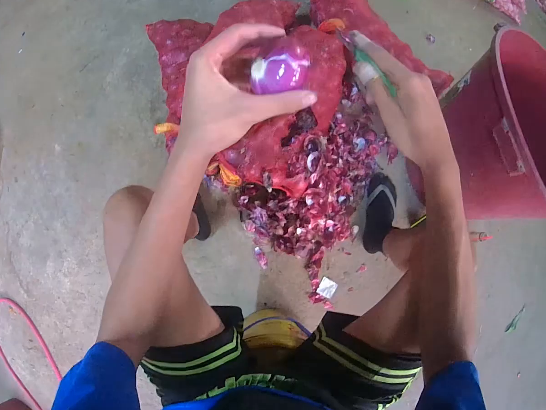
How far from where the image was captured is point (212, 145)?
25.2 centimetres

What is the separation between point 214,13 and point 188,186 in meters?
0.998

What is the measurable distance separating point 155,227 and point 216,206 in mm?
578

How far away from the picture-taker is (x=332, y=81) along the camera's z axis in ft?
2.429

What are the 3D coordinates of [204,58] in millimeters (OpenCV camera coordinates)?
(-59, -136, 228)

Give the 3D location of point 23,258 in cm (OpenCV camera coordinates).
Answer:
(-100.1, 21.6, 79.3)

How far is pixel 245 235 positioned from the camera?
83.2 cm

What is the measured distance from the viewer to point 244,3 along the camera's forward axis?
0.692 metres

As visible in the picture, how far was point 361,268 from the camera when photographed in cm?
82.4

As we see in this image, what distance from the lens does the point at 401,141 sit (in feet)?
0.892

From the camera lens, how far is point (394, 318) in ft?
1.112

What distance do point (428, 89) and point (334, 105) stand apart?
0.581 m

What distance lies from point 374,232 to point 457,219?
55.9cm

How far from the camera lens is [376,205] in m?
0.807

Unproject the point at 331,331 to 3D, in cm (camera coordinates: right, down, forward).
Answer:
(11.2, 22.6, 46.9)

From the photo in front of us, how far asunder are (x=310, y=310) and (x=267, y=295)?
14.2 cm

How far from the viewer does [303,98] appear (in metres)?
0.247
